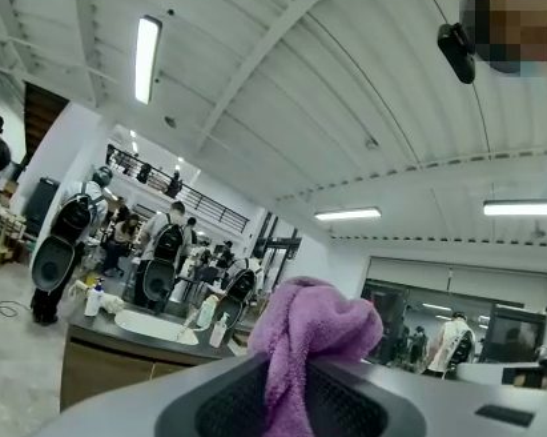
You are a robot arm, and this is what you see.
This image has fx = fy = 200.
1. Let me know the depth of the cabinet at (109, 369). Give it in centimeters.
55.4 centimeters
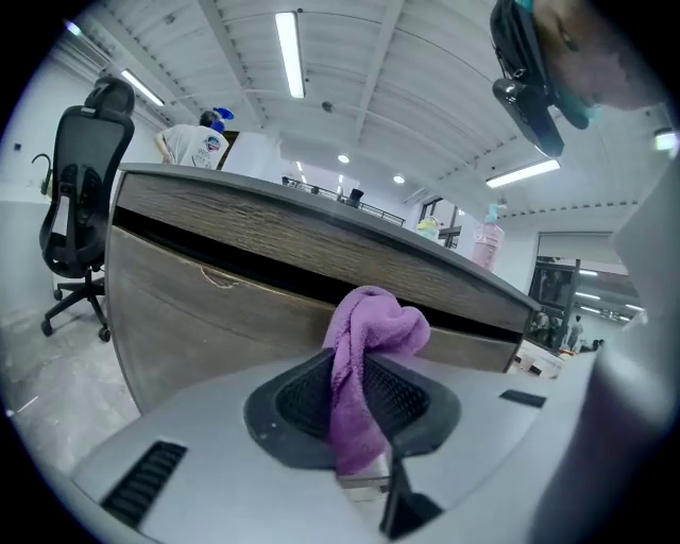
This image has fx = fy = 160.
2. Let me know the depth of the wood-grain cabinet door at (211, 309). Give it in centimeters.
14.1 centimeters
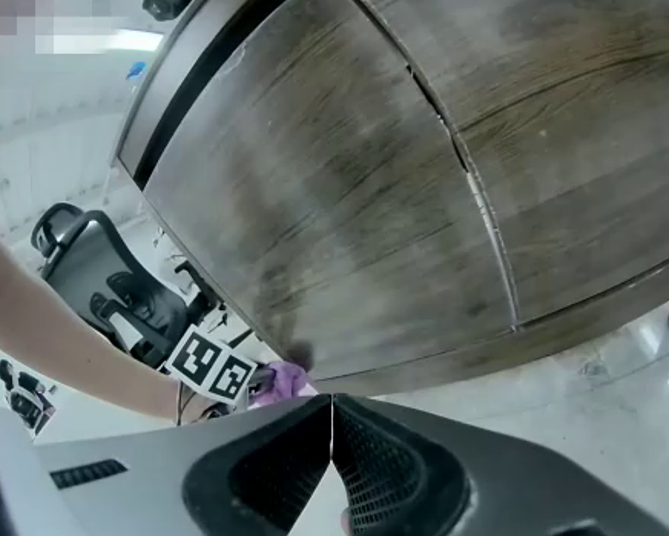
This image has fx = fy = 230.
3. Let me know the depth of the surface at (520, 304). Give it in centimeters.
24.1 centimeters
